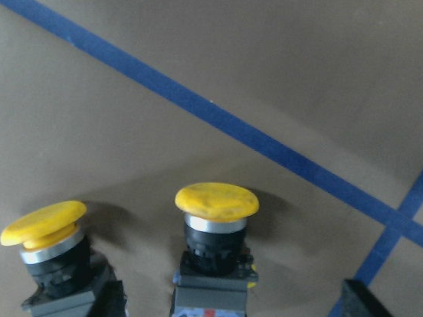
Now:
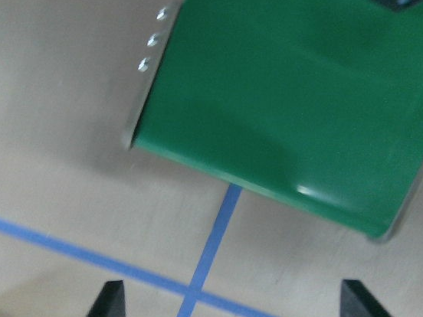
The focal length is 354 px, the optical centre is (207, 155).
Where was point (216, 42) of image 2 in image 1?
out of view
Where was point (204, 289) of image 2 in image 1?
[415, 219]
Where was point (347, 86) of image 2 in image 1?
out of view
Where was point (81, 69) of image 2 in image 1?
out of view
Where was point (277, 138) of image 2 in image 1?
out of view
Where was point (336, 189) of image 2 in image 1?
out of view
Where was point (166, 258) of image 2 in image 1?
[373, 161]
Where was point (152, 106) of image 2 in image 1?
out of view
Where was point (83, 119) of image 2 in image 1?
out of view
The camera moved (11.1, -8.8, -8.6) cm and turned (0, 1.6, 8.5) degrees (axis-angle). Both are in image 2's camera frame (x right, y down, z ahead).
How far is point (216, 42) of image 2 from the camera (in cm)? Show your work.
In image 1: out of view, so can't triangulate
Depth ≈ 18.0 cm
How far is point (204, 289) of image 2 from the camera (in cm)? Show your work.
In image 1: (415, 219)
Lens distortion: small
With the camera's turn undone = (415, 219) rotated by (0, -1.6, -8.5) degrees = (409, 188)
Disparity in x = 409 − 204 = 205 px
Pixels from centre = 409 − 207 = 202 px
Depth = (focal length × move right − pixels from centre × move ahead) / disparity = (354 × 11.1 − 202 × (-8.6)) / 205 = (3929.4 − (-1737.2)) / 205 = 5666.6 / 205 = 27.6 cm
